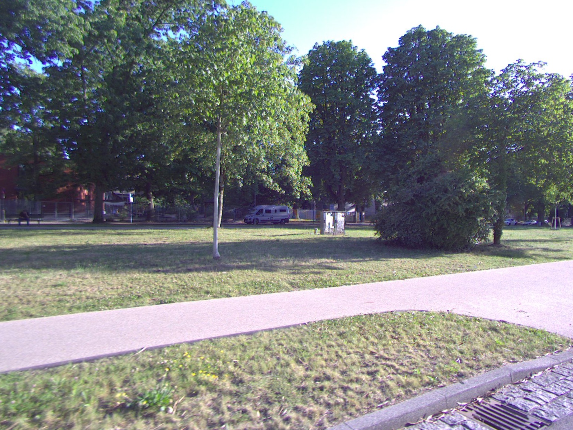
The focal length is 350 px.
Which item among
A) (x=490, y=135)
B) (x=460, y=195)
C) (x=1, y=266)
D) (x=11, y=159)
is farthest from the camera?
(x=11, y=159)

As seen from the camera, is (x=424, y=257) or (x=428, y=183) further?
(x=428, y=183)

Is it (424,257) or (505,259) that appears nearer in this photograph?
(424,257)

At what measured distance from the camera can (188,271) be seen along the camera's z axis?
22.2ft

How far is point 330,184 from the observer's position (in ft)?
130

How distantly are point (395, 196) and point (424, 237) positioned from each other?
1.79 meters

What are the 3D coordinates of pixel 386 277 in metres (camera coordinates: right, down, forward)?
(2.21, 1.33, 7.81)

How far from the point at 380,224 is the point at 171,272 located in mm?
9200

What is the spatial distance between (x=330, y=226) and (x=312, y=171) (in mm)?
18668

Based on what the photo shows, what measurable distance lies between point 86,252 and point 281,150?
10.4 m

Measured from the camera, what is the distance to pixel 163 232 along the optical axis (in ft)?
54.1

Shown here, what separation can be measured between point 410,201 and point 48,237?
13512 mm

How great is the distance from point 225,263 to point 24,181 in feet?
151

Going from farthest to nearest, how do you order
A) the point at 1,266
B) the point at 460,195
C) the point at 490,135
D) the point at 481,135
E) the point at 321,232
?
the point at 321,232, the point at 490,135, the point at 481,135, the point at 460,195, the point at 1,266

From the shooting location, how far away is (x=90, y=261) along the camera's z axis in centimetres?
763

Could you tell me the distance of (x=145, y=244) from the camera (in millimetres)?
11464

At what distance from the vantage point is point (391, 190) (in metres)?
14.3

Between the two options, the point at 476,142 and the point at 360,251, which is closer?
the point at 360,251

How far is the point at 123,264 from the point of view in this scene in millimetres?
7348

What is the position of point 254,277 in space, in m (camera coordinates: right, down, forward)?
(-0.63, 1.17, 6.85)

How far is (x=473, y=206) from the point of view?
11.6 meters

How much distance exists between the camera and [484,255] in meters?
11.2

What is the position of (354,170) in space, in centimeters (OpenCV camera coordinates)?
(727, -458, 3753)
